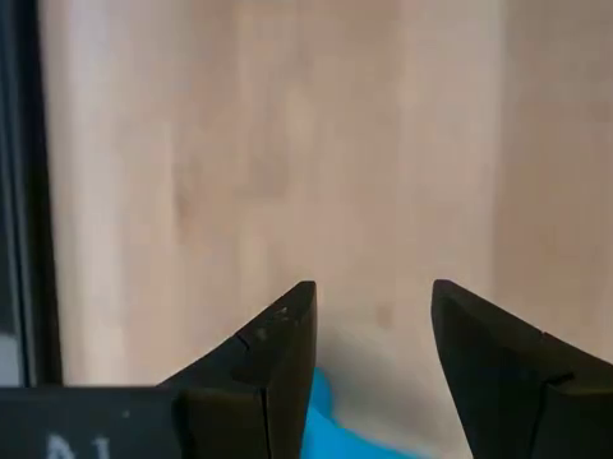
Q: Quick sanity check: the point at (201, 138) more than 5 inches out from the camera?
A: Yes
Q: Quick sanity check: the point at (327, 364) more than 6.3 inches out from the camera?
A: Yes
Q: Quick sanity check: the point at (24, 384) more than 20 inches out from the camera?
A: No
